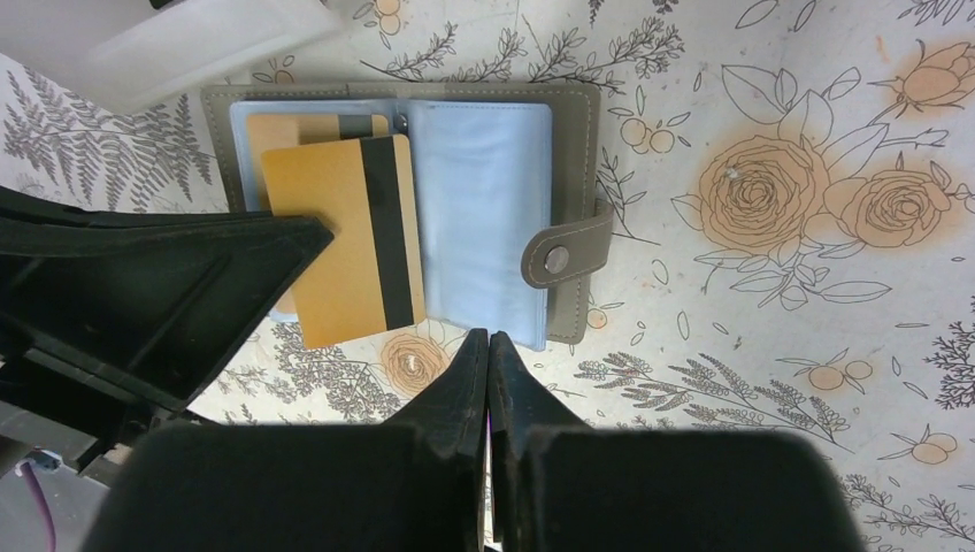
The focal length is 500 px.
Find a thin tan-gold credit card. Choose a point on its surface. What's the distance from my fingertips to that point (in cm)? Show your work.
Where the fingertips would meet: pixel (489, 343), depth: about 14.9 cm
Thin tan-gold credit card: pixel (336, 181), depth: about 18.7 cm
Ahead = object depth - fingertip depth = 18.7 - 14.9 = 3.8 cm
Right of the fingertips: about -5.8 cm
Down from the fingertips: about -5.6 cm
Distance = sqrt(ahead^2 + right^2 + down^2) = sqrt(3.8^2 + (-5.8)^2 + (-5.6)^2) = 8.9 cm
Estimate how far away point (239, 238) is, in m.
0.175
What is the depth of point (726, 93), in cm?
16.4
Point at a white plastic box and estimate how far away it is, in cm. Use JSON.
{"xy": [127, 52], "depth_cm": 18.3}
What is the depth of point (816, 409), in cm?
19.5
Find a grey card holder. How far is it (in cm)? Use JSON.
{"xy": [567, 252], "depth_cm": 16.7}
